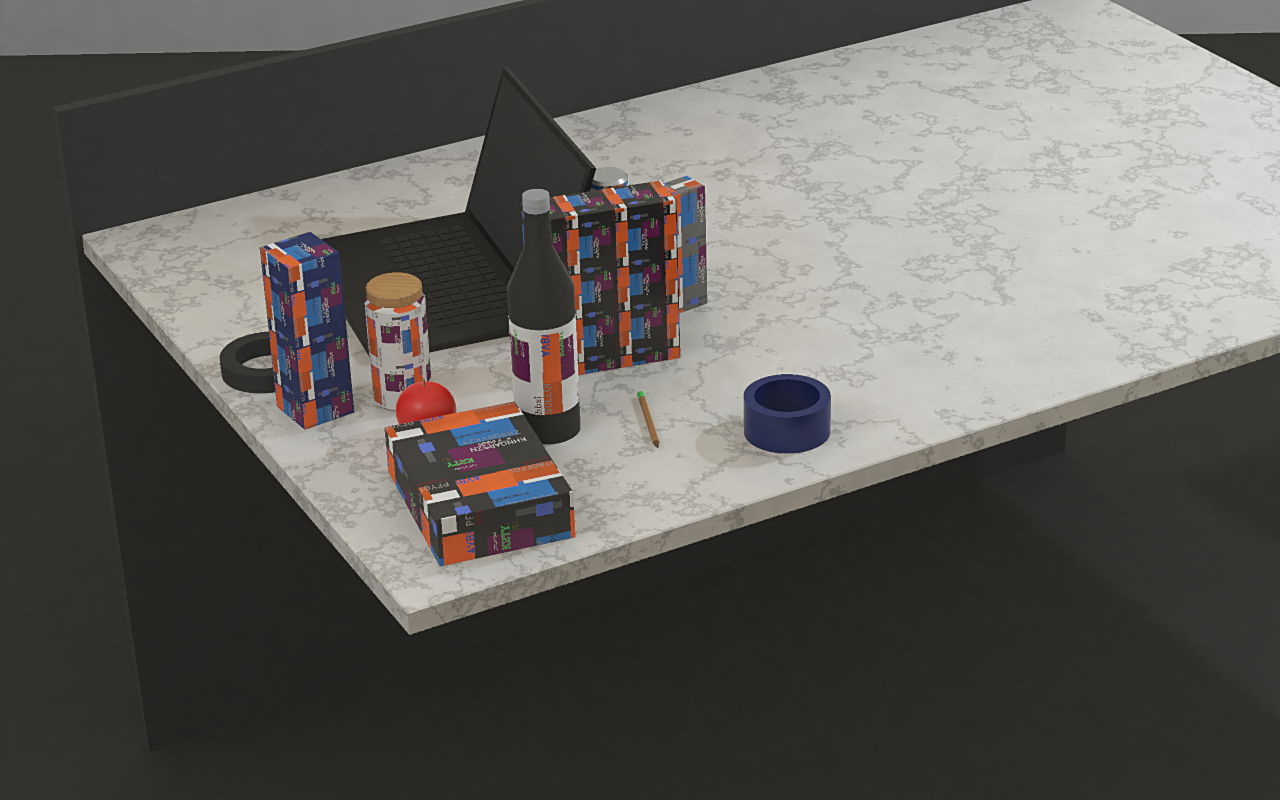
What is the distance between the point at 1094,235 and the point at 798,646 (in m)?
0.984

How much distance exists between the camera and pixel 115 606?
448.4cm

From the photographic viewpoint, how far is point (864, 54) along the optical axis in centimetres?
417.9

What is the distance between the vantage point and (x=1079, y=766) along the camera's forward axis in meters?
4.045

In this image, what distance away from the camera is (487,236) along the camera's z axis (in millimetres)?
3644

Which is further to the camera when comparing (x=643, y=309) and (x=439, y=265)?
(x=439, y=265)

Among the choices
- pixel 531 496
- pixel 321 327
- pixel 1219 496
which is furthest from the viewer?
pixel 1219 496

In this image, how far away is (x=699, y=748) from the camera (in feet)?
13.484

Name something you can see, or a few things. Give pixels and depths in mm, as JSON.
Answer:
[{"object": "jar", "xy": [396, 336], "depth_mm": 3226}, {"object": "laptop", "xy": [475, 237], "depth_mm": 3653}]

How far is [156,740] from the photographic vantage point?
4.139 m

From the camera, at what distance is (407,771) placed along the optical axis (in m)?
4.082

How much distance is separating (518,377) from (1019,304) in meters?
0.686

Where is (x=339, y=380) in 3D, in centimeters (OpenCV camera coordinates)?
(-35.2, -2.3, 325.2)

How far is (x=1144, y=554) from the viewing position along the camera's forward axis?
452.8 centimetres

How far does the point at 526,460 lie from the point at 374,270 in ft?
1.994

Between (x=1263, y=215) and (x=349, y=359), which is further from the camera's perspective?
(x=1263, y=215)

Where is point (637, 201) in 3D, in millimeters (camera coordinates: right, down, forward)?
(-3, -234, 3269)

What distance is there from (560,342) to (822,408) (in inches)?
12.11
